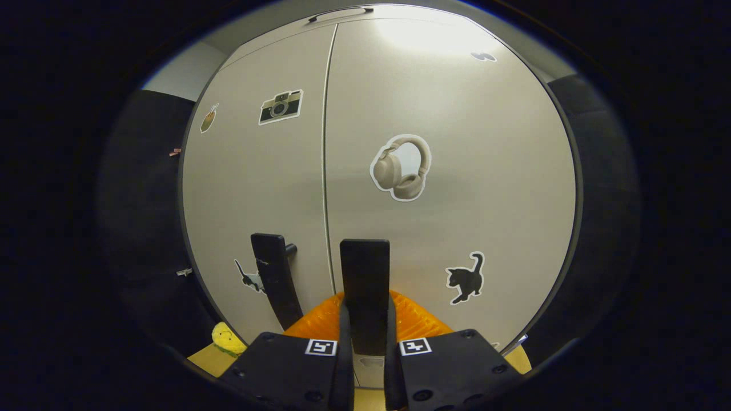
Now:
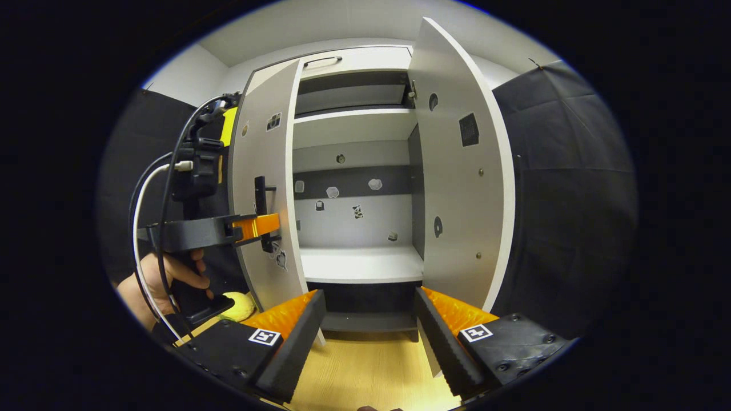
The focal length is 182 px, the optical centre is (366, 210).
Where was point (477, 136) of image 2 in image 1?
moved
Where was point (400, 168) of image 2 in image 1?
hidden
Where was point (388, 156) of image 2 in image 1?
hidden
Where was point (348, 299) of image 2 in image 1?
hidden
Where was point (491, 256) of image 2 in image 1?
moved
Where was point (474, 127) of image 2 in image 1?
moved
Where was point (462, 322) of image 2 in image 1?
on the gripper
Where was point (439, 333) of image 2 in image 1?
on the gripper
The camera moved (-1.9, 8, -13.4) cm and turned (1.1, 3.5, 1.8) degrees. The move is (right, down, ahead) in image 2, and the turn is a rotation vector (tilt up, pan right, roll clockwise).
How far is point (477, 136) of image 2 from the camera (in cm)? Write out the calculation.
In image 1: it moved, so can't triangulate
Estimated depth ~ 14.7 cm
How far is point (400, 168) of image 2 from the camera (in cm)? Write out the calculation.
In image 1: hidden, so can't triangulate
Estimated depth ~ 63.8 cm
